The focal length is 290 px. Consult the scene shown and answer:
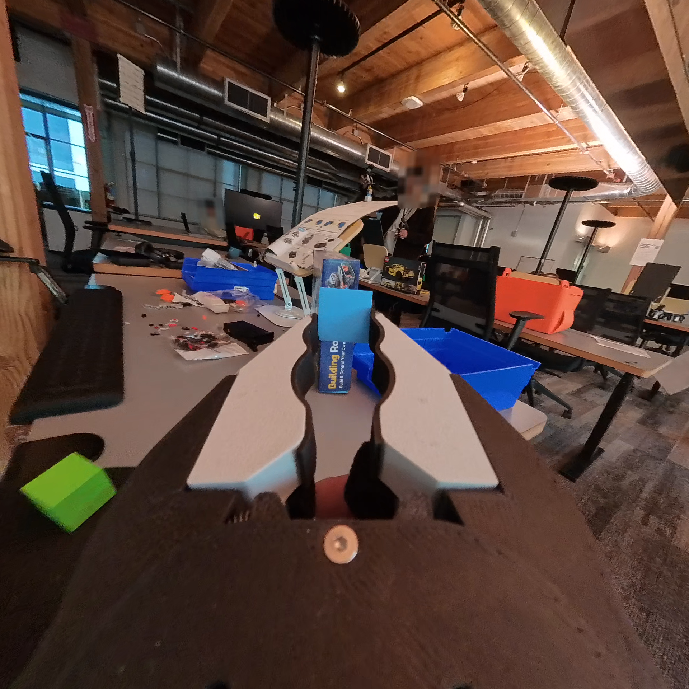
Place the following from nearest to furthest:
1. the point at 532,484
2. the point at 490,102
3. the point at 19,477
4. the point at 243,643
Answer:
1. the point at 243,643
2. the point at 532,484
3. the point at 19,477
4. the point at 490,102

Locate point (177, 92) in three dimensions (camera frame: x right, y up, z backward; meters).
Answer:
(-2.338, 3.540, -4.054)

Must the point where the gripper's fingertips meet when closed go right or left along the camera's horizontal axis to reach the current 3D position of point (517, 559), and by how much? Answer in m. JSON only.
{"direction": "right", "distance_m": 0.028}

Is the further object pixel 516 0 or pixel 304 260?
pixel 516 0

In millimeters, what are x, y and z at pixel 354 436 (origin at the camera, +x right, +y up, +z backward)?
(13, -129, -407)

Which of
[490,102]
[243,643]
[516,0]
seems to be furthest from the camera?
[490,102]

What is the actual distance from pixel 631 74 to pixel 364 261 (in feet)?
9.685

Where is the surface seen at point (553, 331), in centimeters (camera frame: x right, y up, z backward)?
(118.4, 7.4, -163.7)

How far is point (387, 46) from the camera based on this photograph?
369.0 centimetres

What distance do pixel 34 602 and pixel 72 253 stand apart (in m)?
3.084

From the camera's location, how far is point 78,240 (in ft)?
15.263

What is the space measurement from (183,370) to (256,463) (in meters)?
0.504

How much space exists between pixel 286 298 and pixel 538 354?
1977 millimetres

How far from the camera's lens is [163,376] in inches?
18.35

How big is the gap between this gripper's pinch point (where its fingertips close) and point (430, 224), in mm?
3340

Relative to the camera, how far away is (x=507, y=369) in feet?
1.575

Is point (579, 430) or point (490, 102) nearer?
point (579, 430)

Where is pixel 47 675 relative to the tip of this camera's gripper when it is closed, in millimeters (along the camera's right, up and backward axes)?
(-41, -60, 113)

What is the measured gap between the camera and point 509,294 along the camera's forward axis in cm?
177.3

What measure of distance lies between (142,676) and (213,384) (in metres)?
0.473

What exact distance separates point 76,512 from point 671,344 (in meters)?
4.646

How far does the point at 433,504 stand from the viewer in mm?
64

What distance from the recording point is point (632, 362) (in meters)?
1.340

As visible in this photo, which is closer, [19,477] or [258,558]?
[258,558]

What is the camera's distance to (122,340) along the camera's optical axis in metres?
0.527

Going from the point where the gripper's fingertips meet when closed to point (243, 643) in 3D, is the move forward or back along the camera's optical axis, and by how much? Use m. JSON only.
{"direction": "back", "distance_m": 0.113}

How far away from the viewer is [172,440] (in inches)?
2.81
